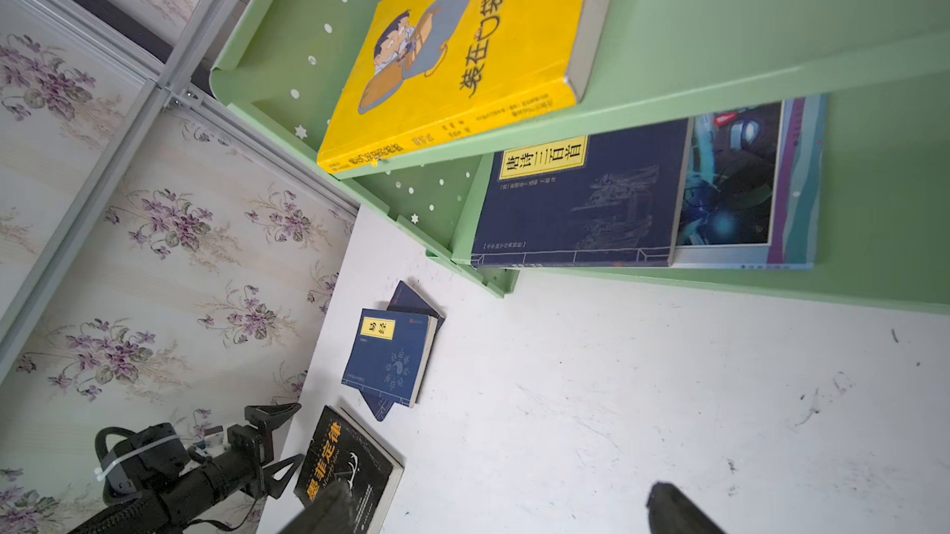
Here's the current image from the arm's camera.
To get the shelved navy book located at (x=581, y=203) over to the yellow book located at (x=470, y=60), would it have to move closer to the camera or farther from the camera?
Closer.

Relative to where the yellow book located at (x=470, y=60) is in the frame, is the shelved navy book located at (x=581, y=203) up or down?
Down.

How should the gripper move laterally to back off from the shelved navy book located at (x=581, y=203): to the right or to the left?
Left.

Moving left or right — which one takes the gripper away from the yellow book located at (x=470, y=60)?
Right.

